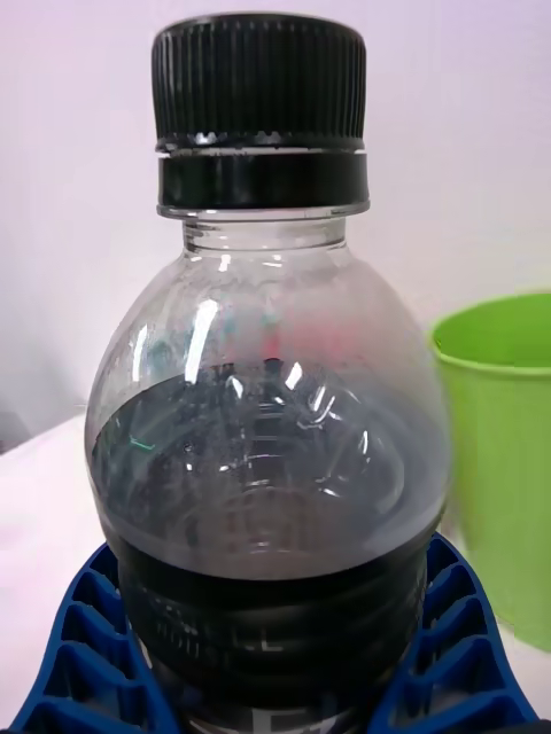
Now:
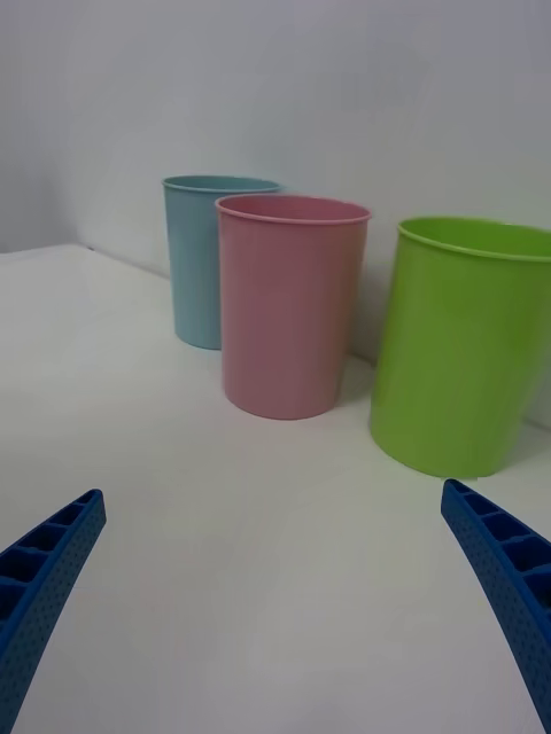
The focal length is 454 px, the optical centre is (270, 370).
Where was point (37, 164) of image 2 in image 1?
[32, 347]
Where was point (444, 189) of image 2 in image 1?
[460, 270]
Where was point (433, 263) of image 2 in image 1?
[499, 395]
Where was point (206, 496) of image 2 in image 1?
out of view
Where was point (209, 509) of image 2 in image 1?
out of view
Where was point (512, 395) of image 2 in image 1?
out of view
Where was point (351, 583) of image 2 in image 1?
out of view
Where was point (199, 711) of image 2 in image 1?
out of view
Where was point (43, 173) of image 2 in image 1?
[39, 354]
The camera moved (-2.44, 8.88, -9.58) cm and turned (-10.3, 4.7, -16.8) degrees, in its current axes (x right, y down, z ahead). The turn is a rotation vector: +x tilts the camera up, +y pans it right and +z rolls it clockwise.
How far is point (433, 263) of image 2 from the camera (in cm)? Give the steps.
In image 1: (499, 395)
Lens distortion: small
With the camera's turn undone = (499, 395) rotated by (10.3, -4.7, 16.8) degrees = (449, 372)
Shift in y = 372 - 263 = 109 px
Pixels from centre = 372 - 370 = 2 px
Depth = (focal length · move down - pixels from centre · move ahead) / shift = (454 · 8.88 - 2 · (-9.58)) / 109 = (4031.52 - (-19.16)) / 109 = 4050.68 / 109 = 37.2 cm
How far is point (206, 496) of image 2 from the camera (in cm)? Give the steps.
In image 1: out of view, so can't triangulate
Depth by eye ≈ 40.4 cm
